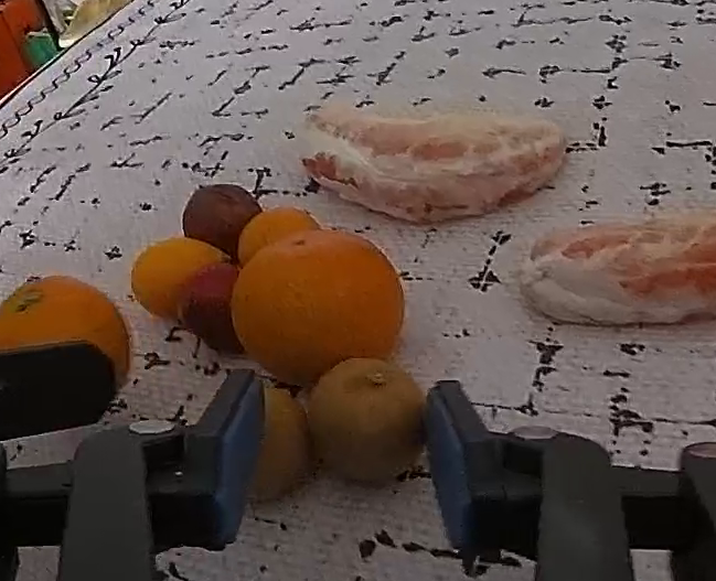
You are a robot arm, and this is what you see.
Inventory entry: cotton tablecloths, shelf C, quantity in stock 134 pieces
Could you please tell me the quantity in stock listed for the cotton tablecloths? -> The listed quantity in stock is 134 pieces.
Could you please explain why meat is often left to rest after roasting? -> Resting lets the juices settle back through the meat, so it stays moister when it is carved.
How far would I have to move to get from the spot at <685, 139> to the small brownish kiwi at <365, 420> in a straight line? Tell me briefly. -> About 13.8 centimetres.
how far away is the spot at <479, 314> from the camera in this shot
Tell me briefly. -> Around 20.7 centimetres.
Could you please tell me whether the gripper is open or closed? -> It is open.
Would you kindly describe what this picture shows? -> A gripper with dark jaws and blue pads reaches toward a cluster of orange, brown and reddish round fruits on a white cloth with black markings, with two pale pinkish, peeled-looking pieces nearby.
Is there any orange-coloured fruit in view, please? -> Yes, there is.
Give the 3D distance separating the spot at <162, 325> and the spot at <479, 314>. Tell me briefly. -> Somewhere around 9.4 centimetres.
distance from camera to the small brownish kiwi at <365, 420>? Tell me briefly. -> Approximately 16.5 centimetres.
